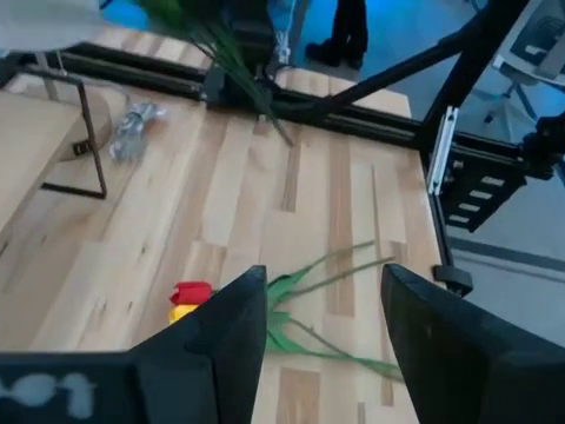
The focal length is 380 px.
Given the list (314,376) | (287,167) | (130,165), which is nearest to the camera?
(314,376)

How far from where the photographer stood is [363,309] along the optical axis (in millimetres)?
497

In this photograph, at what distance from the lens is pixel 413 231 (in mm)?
603

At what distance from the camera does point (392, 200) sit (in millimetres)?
637

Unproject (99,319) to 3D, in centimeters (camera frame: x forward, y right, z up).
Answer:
(42.5, -20.2, -11.9)

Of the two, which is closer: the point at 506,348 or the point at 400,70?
the point at 506,348

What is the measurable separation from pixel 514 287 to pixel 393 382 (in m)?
1.572

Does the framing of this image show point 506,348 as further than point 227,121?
No

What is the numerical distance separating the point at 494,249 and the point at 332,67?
1537 mm

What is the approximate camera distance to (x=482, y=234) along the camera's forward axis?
1871 mm

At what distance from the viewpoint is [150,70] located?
2.350ft

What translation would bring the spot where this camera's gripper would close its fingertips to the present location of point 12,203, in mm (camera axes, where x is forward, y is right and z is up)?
(219, -243, 28)

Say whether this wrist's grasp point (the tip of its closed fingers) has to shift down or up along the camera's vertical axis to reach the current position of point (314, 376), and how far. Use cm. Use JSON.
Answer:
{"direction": "down", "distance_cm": 16.7}

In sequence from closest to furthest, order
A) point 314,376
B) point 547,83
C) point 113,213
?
point 314,376
point 113,213
point 547,83

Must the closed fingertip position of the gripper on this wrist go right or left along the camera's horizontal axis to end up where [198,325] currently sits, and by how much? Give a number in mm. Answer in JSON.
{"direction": "left", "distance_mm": 29}

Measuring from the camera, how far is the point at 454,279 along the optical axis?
1.796ft

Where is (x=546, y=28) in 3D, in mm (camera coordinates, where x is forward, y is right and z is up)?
(2023, 1442, 1000)

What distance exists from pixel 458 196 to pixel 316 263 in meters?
0.449

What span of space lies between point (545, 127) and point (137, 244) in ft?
2.482

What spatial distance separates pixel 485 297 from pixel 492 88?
1.688 m

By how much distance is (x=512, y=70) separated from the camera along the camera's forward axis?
2.148m

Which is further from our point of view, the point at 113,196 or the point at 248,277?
the point at 113,196

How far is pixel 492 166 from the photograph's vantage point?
2.448 ft

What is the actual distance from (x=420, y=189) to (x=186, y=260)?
1.389 ft

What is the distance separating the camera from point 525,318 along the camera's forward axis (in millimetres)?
1605

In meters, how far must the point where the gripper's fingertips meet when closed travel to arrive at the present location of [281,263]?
0.411

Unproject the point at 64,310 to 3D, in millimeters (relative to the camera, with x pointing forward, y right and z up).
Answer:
(424, -241, -109)
